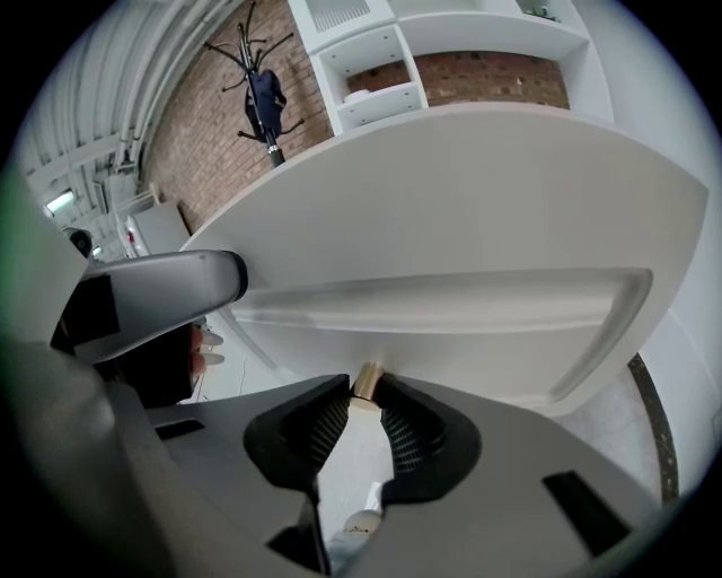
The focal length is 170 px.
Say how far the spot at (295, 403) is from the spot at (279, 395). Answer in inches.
Estimated: 0.4 inches.
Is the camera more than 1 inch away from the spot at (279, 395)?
Yes
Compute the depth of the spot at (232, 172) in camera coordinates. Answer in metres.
Its depth is about 0.915 metres.
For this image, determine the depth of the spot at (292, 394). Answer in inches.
Close to 2.8 inches.
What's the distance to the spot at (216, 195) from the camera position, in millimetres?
I'd estimate 1074 millimetres.
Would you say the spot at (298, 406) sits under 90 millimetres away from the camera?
Yes
